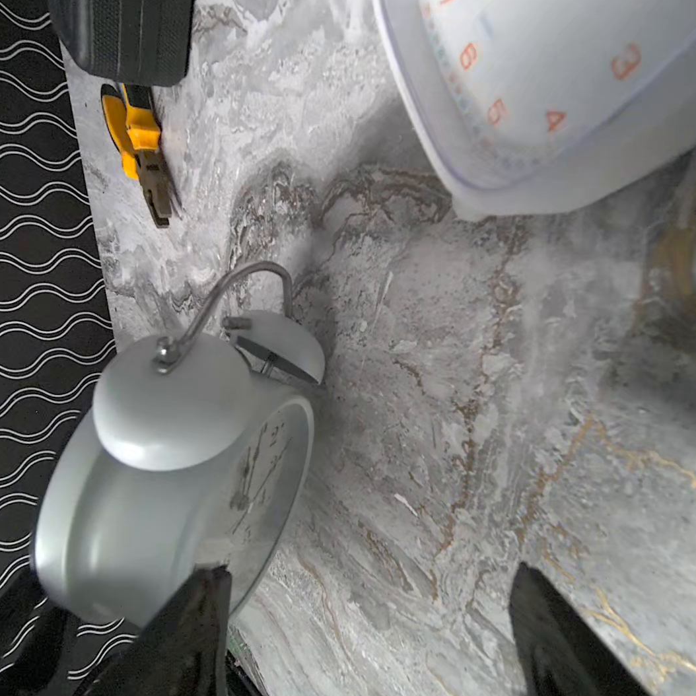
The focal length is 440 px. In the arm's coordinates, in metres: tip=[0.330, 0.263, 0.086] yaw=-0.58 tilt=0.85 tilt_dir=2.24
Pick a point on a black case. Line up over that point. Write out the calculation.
Black case: pixel (121, 0)
Where the gripper would land: (547, 469)
Error right in the image ~ -0.241 m
Error up in the image ~ 0.190 m
Image right, in the arm's axes = (cos(yaw), sin(yaw)) = (cos(-0.58), sin(-0.58)) = (0.836, -0.548)
Image up, in the arm's axes = (-sin(yaw), cos(yaw)) = (0.548, 0.836)
Move = error right * image right + error up * image up = -0.241 * (0.836, -0.548) + 0.190 * (0.548, 0.836) = (-0.097, 0.291) m
New position = tip + move = (0.330, 0.263) + (-0.097, 0.291) = (0.233, 0.554) m
Length of the move = sqrt((-0.097)**2 + 0.291**2) = 0.307 m
Lined up to begin with (within 0.02 m)? 0.307 >= 0.02, so no
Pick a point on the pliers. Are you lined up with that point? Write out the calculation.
Pliers: pixel (126, 111)
Where the gripper would land: (547, 469)
Error right in the image ~ -0.361 m
Error up in the image ~ 0.162 m
Image right, in the arm's axes = (cos(yaw), sin(yaw)) = (cos(-0.58), sin(-0.58)) = (0.836, -0.548)
Image up, in the arm's axes = (-sin(yaw), cos(yaw)) = (0.548, 0.836)
Move = error right * image right + error up * image up = -0.361 * (0.836, -0.548) + 0.162 * (0.548, 0.836) = (-0.213, 0.333) m
New position = tip + move = (0.330, 0.263) + (-0.213, 0.333) = (0.117, 0.596) m
Length of the move = sqrt((-0.213)**2 + 0.333**2) = 0.395 m
Lined up (within 0.02 m)? 0.395 >= 0.02, so no
